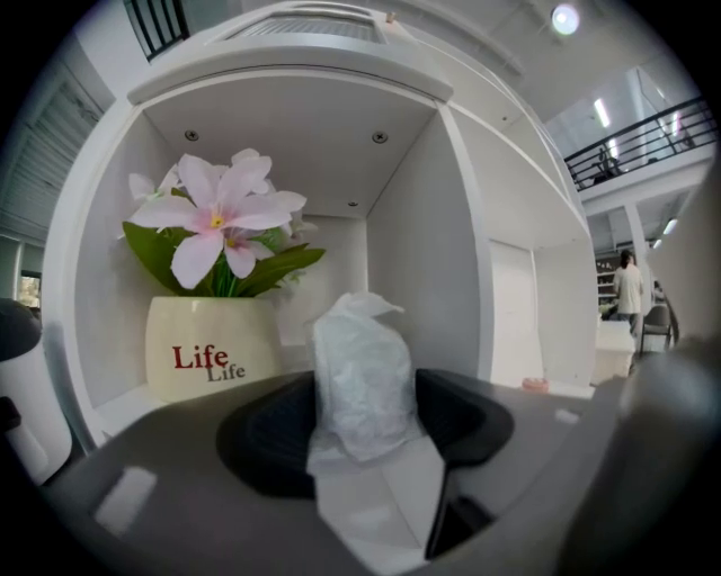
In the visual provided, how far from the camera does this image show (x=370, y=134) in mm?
128

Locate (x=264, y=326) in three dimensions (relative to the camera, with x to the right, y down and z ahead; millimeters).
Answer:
(-80, 32, 123)

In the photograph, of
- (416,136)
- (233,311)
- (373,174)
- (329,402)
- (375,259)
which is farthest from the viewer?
(375,259)

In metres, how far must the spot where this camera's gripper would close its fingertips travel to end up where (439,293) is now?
0.07

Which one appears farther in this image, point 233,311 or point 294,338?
point 294,338

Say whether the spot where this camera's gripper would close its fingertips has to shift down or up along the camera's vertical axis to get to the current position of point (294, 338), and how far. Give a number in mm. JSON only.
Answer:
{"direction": "down", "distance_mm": 32}

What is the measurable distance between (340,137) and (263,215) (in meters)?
0.13

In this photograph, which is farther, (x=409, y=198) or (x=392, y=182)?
(x=392, y=182)

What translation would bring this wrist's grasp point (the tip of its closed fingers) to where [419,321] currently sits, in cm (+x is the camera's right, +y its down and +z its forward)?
(4.1, -2.4, 3.2)

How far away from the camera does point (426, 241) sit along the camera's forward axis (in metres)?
0.13

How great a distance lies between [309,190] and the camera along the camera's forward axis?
21.2 cm

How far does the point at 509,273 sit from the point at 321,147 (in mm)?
617

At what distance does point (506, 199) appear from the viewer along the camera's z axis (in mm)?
365

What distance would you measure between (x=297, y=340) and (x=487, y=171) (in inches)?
27.26

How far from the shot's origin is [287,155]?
5.70 inches

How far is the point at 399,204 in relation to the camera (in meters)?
0.17

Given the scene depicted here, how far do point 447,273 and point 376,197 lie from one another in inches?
7.34

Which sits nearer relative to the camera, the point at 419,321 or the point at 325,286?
the point at 419,321

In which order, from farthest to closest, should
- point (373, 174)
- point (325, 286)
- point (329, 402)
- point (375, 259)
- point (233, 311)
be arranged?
point (325, 286) → point (375, 259) → point (373, 174) → point (233, 311) → point (329, 402)

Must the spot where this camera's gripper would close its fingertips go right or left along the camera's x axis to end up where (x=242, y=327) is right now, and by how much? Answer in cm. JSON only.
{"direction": "left", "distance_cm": 9.5}

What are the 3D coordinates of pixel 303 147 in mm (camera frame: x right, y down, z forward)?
(-60, -141, 138)

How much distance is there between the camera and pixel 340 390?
8.1 cm

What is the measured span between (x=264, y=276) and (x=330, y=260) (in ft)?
0.61

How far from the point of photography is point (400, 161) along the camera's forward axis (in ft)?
0.53

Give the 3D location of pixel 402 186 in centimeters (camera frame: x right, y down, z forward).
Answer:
(4.3, -11.0, 16.5)

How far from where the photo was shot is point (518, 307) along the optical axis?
0.46m

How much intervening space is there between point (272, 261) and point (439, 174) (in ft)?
0.45
